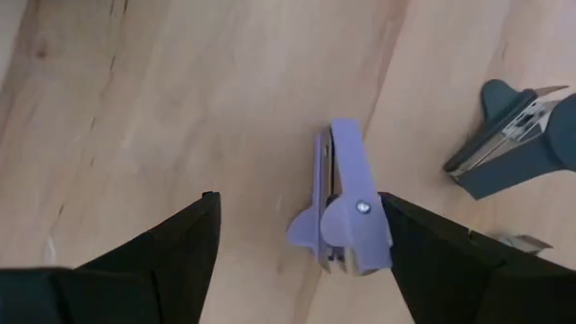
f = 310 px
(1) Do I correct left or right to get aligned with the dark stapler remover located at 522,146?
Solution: right
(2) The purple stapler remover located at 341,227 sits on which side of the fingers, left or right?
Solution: right
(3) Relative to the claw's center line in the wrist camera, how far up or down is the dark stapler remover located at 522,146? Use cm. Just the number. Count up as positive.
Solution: 2.1
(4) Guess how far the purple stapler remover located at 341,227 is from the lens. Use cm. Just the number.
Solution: 9.4
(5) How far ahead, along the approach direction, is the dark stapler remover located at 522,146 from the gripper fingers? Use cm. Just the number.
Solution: 0.8
